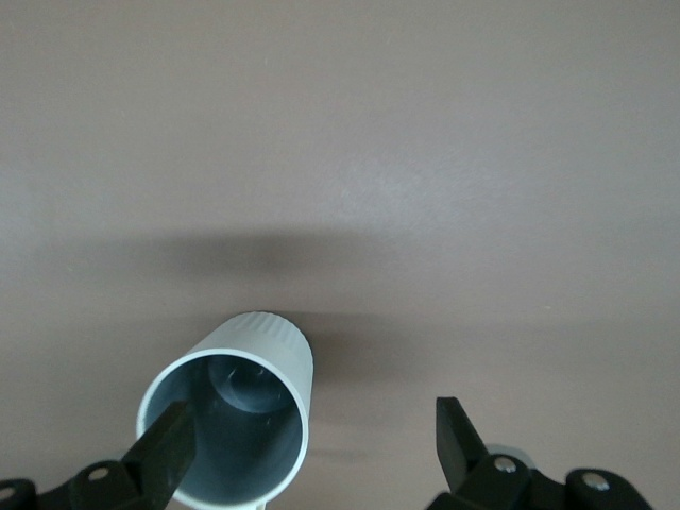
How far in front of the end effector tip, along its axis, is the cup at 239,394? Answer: 10.5 cm.
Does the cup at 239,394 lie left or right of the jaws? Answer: Left.
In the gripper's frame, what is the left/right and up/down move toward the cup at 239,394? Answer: Left 5.7 cm, down 4.5 cm.
